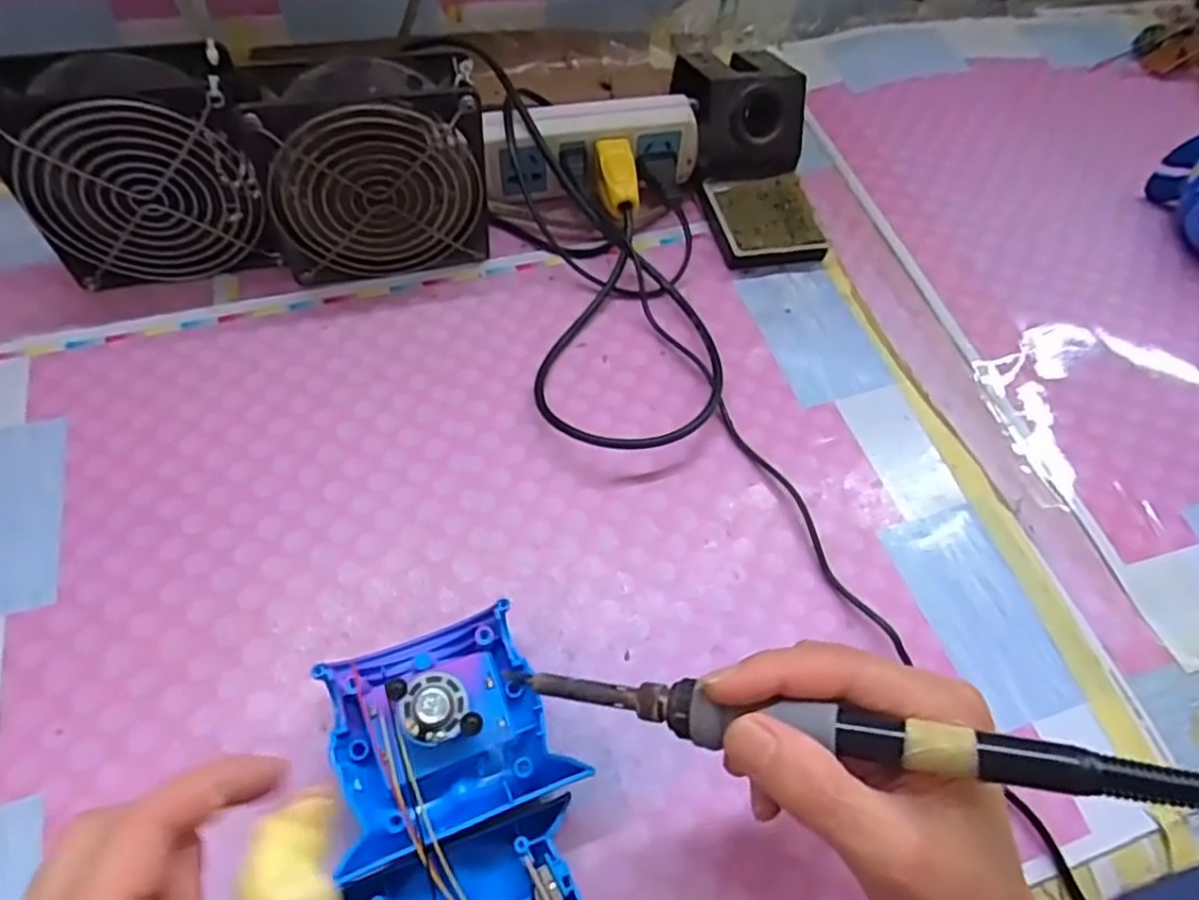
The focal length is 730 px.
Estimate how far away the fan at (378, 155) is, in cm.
41.8
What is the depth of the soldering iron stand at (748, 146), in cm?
49.6
